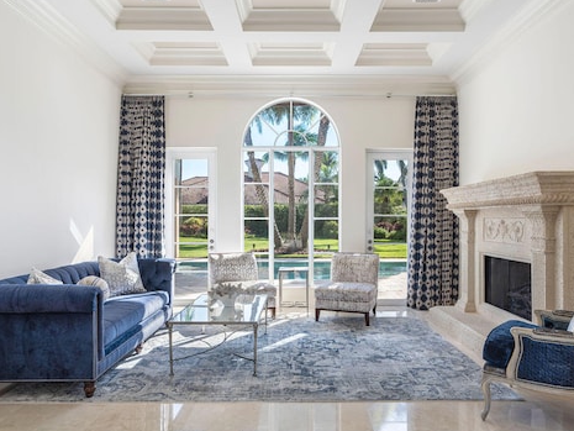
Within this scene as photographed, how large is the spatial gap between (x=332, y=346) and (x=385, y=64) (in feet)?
12.2

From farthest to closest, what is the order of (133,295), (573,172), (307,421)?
1. (133,295)
2. (573,172)
3. (307,421)

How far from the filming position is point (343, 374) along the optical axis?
3.55m

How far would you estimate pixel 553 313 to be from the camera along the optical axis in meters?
3.15

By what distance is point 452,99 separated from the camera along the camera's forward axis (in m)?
6.12

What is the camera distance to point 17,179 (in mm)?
3840

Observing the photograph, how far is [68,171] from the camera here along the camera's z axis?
4.75 m

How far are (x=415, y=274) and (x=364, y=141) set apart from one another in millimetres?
2081

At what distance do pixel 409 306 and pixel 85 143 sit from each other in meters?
4.84

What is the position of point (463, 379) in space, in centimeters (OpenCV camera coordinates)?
(145, 135, 344)

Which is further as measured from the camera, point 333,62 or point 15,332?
point 333,62

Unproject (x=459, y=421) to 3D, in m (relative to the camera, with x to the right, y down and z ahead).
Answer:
(1.14, 1.36, 2.76)

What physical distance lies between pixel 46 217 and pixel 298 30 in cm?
328

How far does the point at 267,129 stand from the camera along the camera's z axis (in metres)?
6.39

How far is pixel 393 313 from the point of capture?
5890 millimetres

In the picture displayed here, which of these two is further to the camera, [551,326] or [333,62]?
[333,62]

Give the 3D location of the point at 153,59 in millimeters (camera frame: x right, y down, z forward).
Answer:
(-1792, -2093, 5741)

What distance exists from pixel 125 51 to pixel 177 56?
72 cm

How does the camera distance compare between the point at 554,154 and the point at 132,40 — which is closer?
the point at 554,154

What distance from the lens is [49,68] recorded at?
173 inches

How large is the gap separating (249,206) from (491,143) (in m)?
3.38

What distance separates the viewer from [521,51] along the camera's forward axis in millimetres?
4393

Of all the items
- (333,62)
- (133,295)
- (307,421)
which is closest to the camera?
(307,421)
